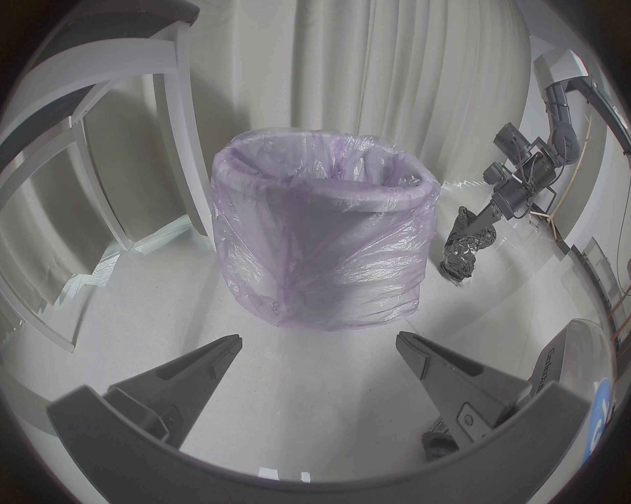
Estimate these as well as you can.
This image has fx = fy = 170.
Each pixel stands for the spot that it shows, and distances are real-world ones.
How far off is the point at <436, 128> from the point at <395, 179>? approx. 61.7 centimetres
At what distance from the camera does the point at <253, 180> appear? approx. 10.0 centimetres
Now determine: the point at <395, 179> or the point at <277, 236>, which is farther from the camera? the point at <395, 179>
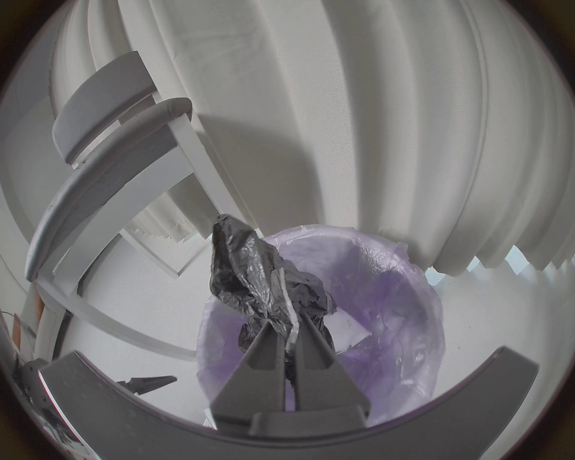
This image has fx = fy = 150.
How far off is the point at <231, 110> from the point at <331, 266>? approx. 28.5 centimetres
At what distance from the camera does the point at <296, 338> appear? approx. 6.2 centimetres
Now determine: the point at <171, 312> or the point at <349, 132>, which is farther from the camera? the point at <171, 312>
